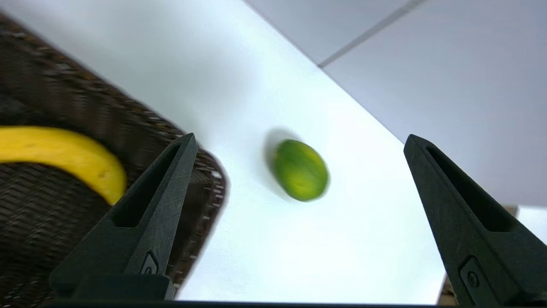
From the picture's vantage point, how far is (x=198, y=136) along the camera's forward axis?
1.184ft

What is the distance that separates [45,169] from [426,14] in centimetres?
41.5

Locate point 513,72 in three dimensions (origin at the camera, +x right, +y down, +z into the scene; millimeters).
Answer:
(242, -87, 281)

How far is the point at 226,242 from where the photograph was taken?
1.173ft

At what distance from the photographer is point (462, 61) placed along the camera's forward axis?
300 mm

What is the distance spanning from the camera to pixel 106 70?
324mm

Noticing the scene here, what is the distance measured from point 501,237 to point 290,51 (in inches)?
15.96

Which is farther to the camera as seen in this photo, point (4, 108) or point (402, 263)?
point (402, 263)

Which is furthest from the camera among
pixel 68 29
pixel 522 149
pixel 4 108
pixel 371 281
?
pixel 371 281

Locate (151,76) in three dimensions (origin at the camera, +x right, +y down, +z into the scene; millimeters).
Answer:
(-155, -101, 345)

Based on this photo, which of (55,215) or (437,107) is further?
(437,107)

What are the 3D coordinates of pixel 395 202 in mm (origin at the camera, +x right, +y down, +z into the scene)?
(215, 79, 496)

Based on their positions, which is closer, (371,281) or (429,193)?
(429,193)

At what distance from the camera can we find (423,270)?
0.505m

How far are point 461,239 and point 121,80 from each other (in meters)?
0.363

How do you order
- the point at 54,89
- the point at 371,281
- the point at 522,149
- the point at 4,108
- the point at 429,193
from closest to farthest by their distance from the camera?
1. the point at 429,193
2. the point at 54,89
3. the point at 4,108
4. the point at 522,149
5. the point at 371,281

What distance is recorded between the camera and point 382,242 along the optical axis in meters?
0.471

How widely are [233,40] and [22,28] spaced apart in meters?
0.241

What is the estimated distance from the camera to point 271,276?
377 mm

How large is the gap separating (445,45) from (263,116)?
23.6cm

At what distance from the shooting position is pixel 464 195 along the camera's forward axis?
0.312 ft

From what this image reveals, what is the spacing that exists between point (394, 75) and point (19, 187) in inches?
17.38

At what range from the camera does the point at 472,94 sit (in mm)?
330
